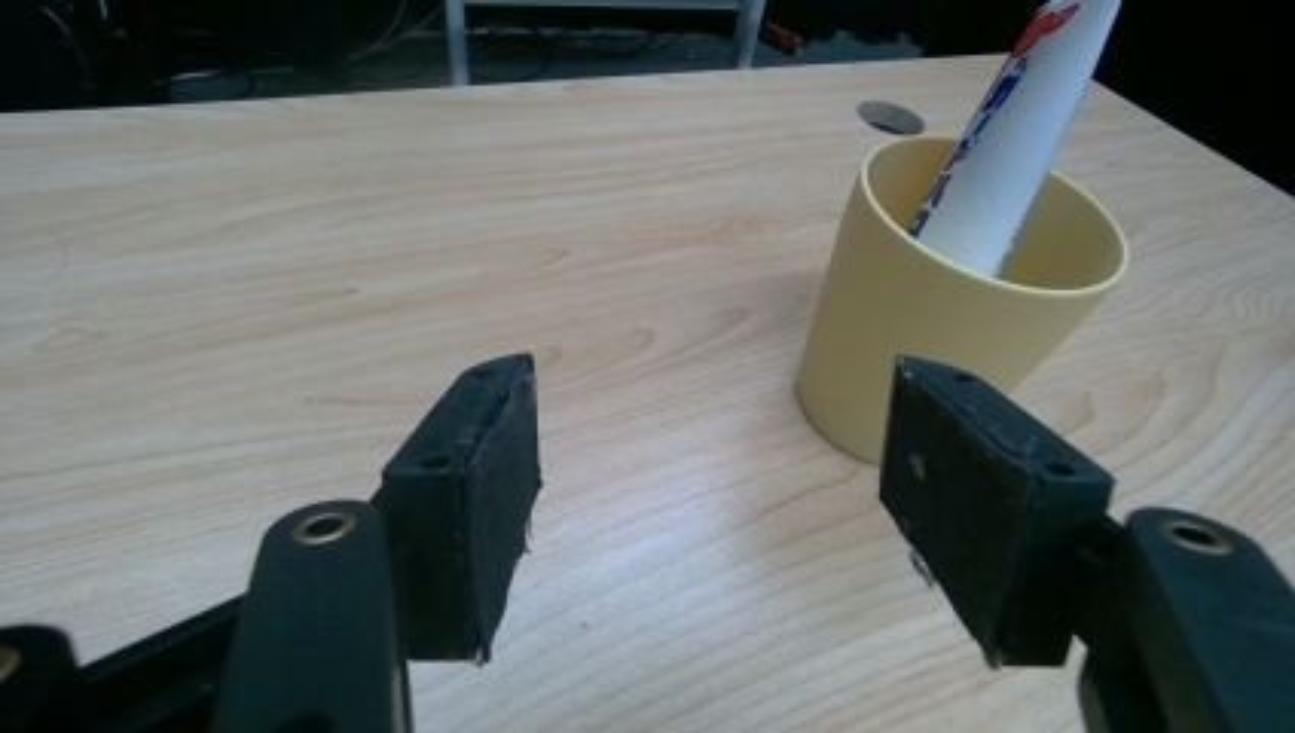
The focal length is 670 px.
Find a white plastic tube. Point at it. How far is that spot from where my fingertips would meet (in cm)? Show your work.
Where the fingertips would meet: at (704, 411), depth ≈ 11.4 cm
White plastic tube: at (972, 212), depth ≈ 21.1 cm
Ahead = object depth − fingertip depth = 21.1 − 11.4 = 9.7 cm
Right of the fingertips ≈ 9.4 cm
Down from the fingertips ≈ -5.7 cm
Total distance = √(ahead² + right² + down²) = √(9.7² + 9.4² + (-5.7)²) = 14.7 cm
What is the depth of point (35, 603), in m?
0.189
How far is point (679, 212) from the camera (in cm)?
36.0
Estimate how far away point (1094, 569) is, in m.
0.069
